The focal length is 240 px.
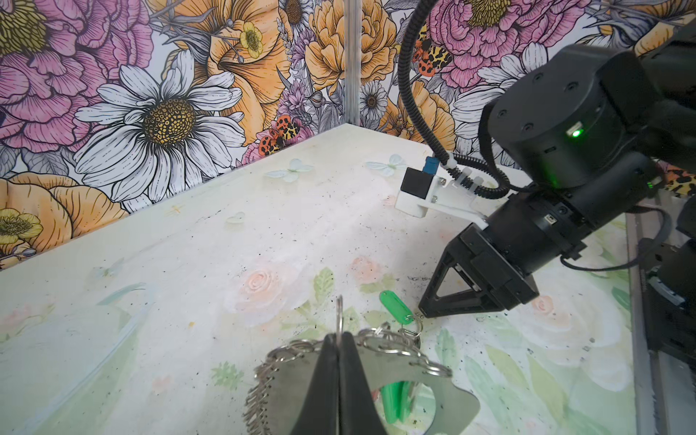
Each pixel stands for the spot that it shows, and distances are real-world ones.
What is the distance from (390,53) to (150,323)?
813 mm

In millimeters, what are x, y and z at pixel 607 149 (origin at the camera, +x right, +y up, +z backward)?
(156, 32, -141)

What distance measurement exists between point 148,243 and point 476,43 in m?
0.796

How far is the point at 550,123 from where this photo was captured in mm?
143

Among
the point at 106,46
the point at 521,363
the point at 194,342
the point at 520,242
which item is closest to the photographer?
the point at 520,242

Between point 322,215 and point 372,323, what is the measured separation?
0.705 ft

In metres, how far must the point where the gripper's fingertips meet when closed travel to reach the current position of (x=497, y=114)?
0.182

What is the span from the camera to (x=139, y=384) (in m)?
0.249

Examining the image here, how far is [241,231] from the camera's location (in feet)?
1.411

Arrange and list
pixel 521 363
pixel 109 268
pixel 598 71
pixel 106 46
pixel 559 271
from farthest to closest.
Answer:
pixel 106 46 → pixel 109 268 → pixel 559 271 → pixel 521 363 → pixel 598 71

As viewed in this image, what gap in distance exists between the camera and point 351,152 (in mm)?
664

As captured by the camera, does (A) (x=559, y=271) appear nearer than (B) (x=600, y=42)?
Yes

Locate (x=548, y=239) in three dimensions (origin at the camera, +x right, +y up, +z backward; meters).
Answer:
(0.164, -0.022, -0.191)

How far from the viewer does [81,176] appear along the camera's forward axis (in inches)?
17.16

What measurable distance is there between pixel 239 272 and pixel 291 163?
33.6 centimetres

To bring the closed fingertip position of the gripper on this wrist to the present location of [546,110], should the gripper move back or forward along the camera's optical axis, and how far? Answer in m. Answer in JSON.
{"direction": "forward", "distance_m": 0.055}

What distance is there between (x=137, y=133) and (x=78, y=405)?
1.374 feet

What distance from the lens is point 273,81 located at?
0.648 metres

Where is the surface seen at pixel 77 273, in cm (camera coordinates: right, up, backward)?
(-39.3, -9.1, -36.6)

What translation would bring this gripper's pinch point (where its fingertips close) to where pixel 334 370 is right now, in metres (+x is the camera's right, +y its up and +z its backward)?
(-0.001, 0.005, 0.020)

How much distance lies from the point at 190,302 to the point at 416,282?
0.302 metres

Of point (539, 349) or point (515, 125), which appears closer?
point (515, 125)

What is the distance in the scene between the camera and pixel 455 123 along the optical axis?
692mm

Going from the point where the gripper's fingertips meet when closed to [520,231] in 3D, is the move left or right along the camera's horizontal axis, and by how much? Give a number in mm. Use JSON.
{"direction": "right", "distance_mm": 150}

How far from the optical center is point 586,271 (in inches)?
13.21

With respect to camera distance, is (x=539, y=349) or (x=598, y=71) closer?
(x=598, y=71)

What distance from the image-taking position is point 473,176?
259 millimetres
